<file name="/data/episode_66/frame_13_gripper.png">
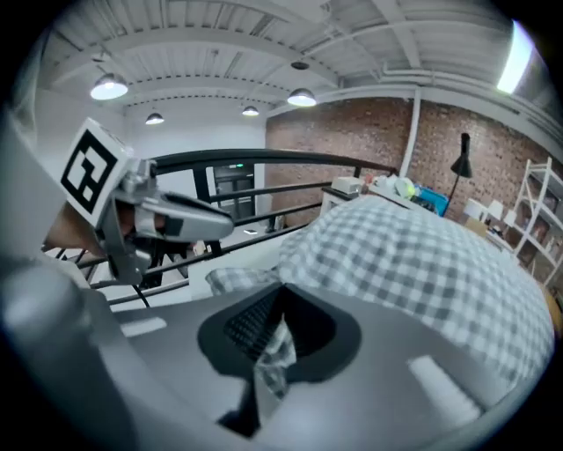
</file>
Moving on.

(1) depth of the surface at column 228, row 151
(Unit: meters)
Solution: ~0.55m
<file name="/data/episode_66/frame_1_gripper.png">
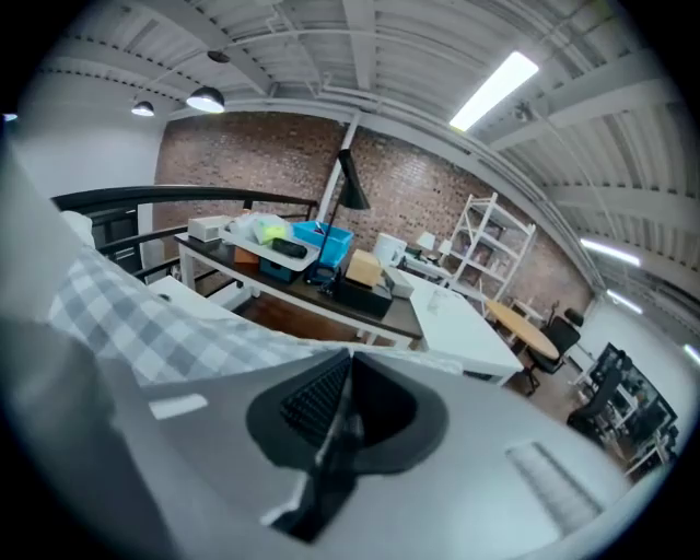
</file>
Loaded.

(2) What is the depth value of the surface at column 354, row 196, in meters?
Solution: ~0.60m
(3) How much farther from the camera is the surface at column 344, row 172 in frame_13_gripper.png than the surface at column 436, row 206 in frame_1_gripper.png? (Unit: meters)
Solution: 0.62m
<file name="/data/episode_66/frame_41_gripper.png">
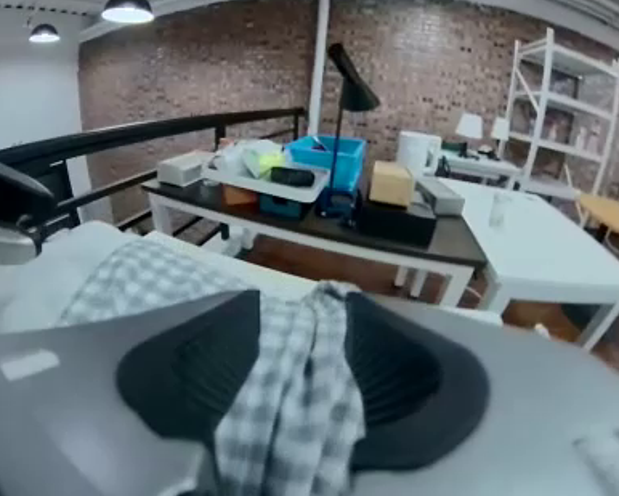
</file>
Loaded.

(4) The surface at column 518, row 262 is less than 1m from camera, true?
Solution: yes
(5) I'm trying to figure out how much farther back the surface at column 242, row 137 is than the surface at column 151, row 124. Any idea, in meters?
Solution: ~2.13m
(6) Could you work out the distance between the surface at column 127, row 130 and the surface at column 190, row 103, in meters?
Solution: ~2.93m
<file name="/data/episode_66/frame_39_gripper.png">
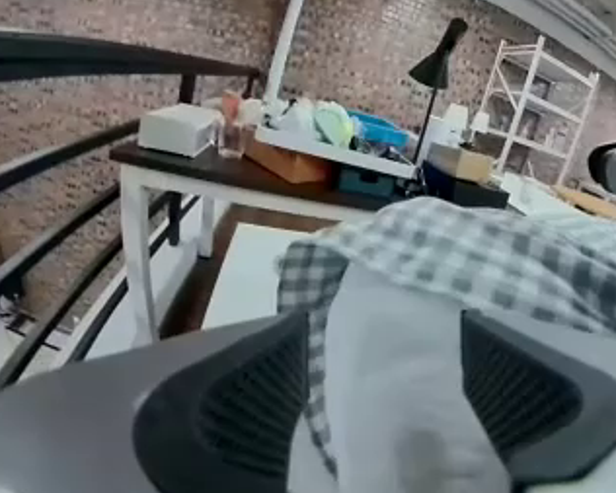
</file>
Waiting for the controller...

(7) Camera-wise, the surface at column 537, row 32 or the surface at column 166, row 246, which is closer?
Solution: the surface at column 166, row 246
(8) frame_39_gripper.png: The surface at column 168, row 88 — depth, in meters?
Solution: ~2.53m
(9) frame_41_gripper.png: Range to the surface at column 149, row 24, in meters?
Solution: ~2.34m
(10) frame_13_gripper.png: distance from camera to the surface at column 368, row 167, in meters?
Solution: ~1.32m
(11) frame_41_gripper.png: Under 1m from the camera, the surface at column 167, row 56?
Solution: no
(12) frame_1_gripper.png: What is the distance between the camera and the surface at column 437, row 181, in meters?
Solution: ~2.25m
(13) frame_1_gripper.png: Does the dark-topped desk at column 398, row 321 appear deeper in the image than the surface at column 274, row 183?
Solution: no
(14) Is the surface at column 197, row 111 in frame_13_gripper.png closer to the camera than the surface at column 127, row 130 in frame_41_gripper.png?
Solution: no
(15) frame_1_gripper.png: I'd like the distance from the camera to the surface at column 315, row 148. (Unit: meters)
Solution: ~2.30m
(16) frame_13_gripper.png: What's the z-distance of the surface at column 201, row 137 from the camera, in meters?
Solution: ~4.22m
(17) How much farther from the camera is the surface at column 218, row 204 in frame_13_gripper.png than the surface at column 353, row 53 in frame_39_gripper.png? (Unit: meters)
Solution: 3.55m
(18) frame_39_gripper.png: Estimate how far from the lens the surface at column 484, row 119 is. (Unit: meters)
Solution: ~2.08m
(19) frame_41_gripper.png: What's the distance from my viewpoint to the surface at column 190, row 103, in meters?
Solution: ~2.88m
